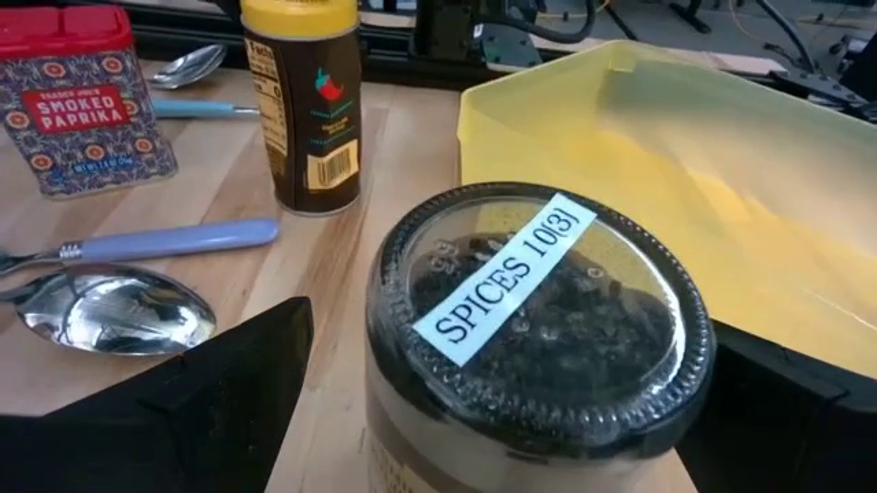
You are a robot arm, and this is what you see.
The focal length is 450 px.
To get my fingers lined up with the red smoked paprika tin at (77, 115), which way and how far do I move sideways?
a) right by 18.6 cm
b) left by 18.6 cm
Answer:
b
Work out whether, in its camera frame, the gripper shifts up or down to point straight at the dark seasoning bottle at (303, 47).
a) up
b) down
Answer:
a
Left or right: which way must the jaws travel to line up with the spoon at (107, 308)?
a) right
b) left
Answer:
b
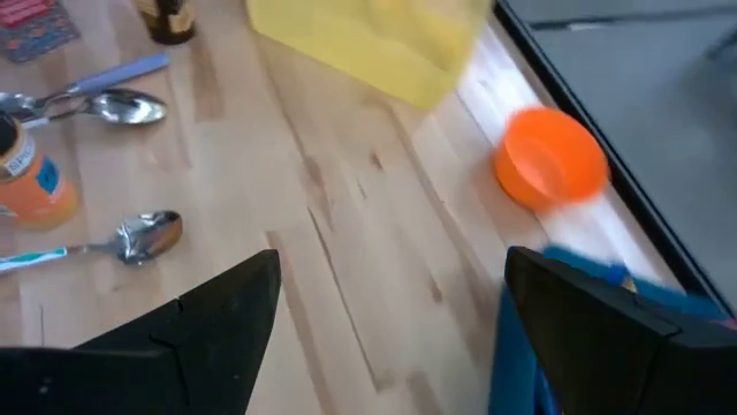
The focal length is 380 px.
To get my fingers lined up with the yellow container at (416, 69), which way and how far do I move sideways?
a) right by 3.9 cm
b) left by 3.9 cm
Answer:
a
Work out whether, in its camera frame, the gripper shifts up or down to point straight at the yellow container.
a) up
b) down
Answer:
a
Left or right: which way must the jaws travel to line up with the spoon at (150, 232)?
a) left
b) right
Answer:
a
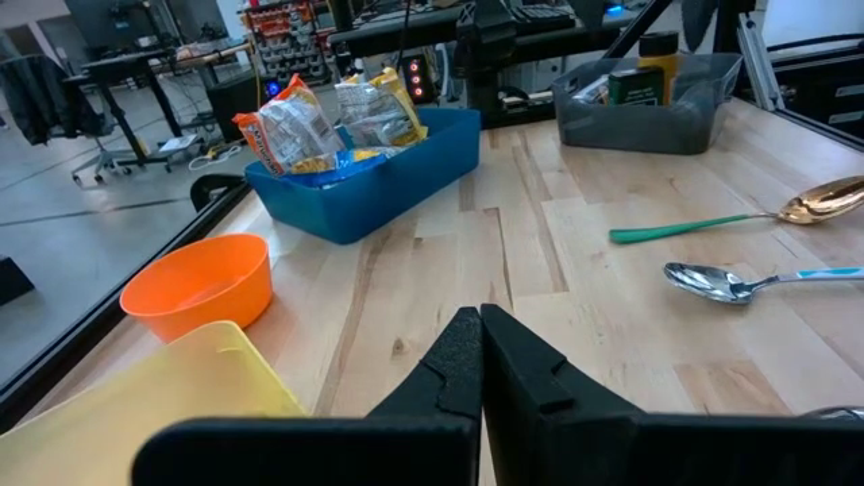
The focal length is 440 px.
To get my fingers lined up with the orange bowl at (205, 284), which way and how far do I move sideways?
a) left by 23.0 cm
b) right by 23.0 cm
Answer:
a
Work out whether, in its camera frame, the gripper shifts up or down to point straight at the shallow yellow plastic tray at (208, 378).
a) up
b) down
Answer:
b
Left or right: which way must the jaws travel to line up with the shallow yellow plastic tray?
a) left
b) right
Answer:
a
